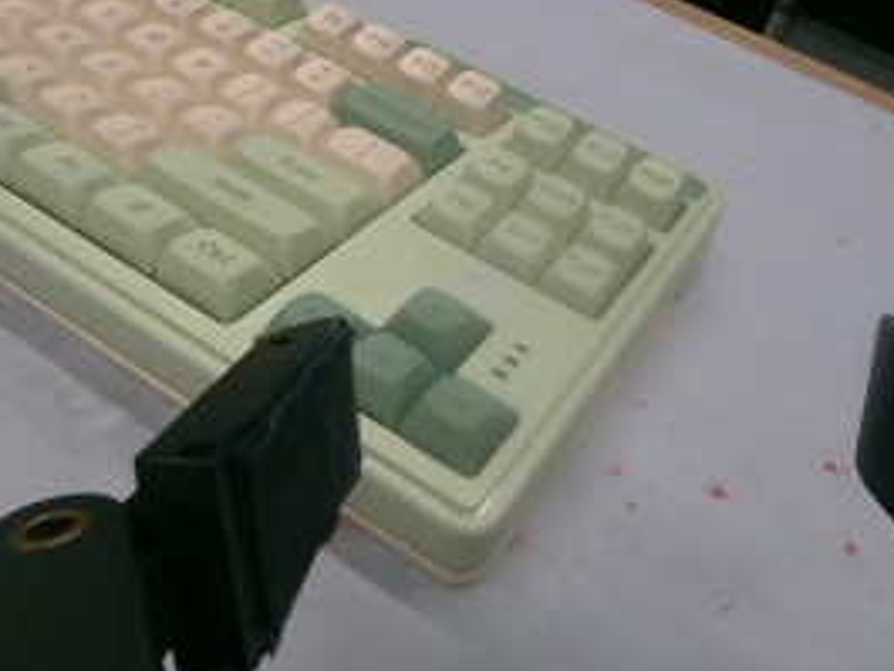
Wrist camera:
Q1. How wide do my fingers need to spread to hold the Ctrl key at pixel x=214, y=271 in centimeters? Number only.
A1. 2.2

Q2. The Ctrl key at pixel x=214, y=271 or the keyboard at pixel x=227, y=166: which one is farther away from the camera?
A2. keyboard

